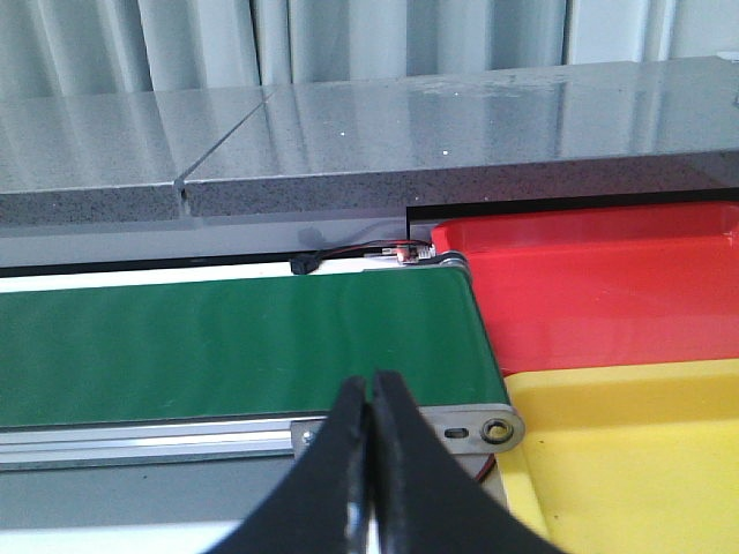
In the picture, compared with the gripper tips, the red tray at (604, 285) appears higher.
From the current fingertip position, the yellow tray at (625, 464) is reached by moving 142 mm to the right, 144 mm down and 157 mm forward.
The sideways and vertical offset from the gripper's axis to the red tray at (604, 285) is 208 mm to the right and 122 mm down.
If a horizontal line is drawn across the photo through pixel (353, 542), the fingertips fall above it.
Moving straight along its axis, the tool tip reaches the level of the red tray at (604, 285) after 360 mm.
